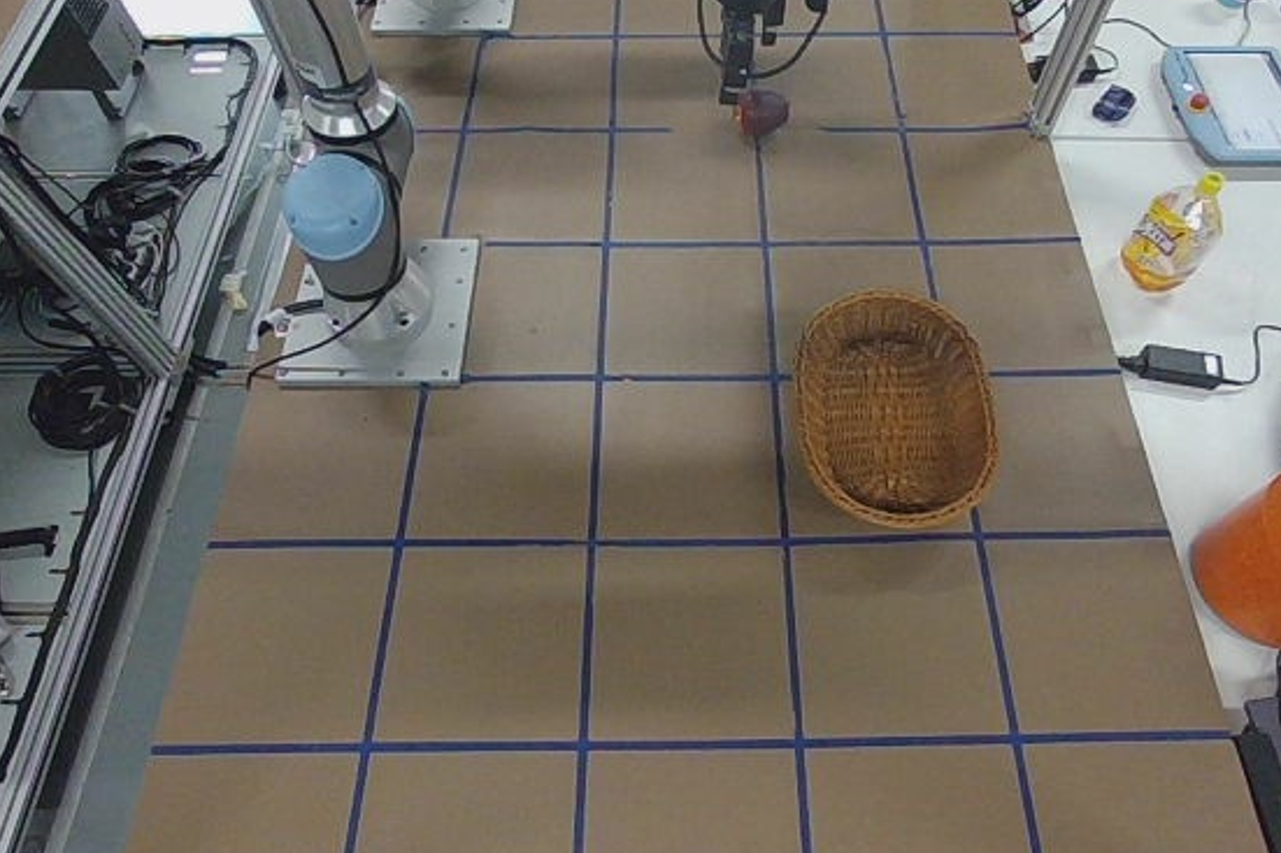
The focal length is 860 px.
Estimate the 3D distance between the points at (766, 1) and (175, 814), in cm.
107.5
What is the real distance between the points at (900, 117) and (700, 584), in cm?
87.7
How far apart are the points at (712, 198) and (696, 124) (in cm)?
16.4
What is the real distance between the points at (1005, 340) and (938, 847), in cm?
66.6
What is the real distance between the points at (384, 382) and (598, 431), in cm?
30.7
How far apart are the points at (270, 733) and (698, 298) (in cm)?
77.0
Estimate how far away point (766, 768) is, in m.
0.932
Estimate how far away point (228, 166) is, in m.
2.298
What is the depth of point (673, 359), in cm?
119.4
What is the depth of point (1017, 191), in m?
1.345
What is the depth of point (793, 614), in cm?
101.5
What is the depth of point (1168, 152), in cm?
149.7
